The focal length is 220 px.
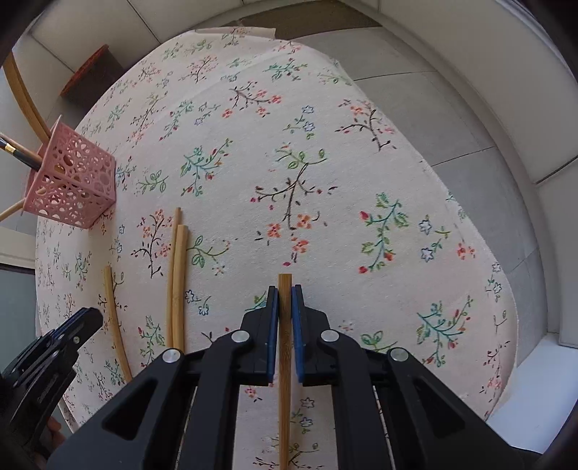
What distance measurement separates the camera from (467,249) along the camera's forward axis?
119mm

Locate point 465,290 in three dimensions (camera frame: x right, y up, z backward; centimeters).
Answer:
(12.3, -3.5, -11.3)

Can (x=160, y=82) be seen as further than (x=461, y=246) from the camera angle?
Yes

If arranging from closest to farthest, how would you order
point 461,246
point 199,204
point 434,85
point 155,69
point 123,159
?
1. point 461,246
2. point 199,204
3. point 123,159
4. point 155,69
5. point 434,85

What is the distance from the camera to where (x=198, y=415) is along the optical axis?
0.041m

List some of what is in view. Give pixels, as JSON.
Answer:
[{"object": "dark red bin", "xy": [90, 72]}]

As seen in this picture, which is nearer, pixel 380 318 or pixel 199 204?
pixel 380 318

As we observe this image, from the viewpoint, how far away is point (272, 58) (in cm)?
18.0

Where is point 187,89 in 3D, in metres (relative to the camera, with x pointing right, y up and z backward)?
(-0.112, 0.170, -0.194)

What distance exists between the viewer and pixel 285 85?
0.167 metres

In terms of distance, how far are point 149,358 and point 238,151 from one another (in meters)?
0.190

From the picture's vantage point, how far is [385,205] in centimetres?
13.4

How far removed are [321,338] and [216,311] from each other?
0.295ft

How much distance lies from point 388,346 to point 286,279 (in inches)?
3.13

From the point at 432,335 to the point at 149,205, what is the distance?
243 millimetres

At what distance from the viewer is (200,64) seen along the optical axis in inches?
7.96

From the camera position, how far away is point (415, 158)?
0.453 ft

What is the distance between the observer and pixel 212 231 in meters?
0.153
